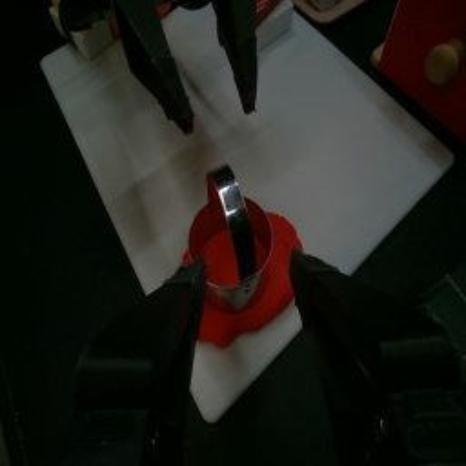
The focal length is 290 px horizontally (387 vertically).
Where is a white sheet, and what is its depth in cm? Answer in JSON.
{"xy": [346, 128], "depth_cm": 27.0}
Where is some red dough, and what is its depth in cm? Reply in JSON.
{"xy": [273, 295], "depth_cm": 20.8}
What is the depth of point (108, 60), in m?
0.328
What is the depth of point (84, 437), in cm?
6.7
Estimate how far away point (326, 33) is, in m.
0.316
